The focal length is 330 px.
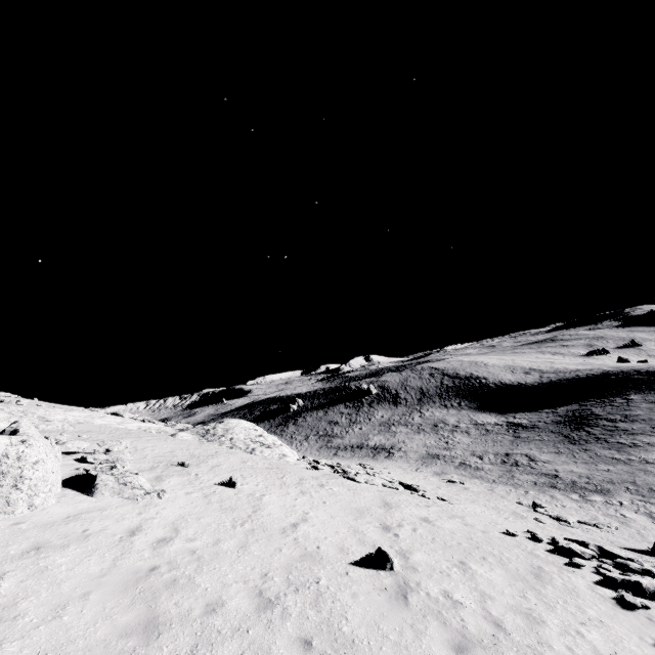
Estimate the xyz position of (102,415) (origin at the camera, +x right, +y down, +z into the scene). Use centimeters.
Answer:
(-1893, 737, 2759)

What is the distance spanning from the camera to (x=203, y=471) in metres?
16.2

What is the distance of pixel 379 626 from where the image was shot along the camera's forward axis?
661cm

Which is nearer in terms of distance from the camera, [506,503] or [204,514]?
[204,514]

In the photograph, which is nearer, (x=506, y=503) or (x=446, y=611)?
(x=446, y=611)

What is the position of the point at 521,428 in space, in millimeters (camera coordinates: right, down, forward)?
(31182, 16208, 52656)

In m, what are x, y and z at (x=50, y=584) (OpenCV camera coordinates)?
(-5.73, 5.33, 6.78)

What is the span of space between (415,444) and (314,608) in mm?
50826

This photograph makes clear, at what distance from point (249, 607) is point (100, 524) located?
5595mm

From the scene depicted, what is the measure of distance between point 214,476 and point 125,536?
22.0 ft

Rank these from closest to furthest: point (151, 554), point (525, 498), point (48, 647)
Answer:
point (48, 647) < point (151, 554) < point (525, 498)

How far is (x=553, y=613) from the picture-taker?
7.75 metres

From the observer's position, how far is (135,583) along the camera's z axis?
7.18m

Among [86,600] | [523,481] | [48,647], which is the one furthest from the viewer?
[523,481]

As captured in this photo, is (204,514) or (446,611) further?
(204,514)

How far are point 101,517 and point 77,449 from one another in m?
7.69

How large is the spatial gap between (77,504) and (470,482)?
103 feet

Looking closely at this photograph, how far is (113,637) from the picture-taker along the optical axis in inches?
226

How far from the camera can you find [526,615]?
7.54m

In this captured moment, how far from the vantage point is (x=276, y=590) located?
24.7 feet

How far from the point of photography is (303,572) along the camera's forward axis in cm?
830

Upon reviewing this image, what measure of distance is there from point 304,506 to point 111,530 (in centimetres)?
672

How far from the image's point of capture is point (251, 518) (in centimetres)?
1134
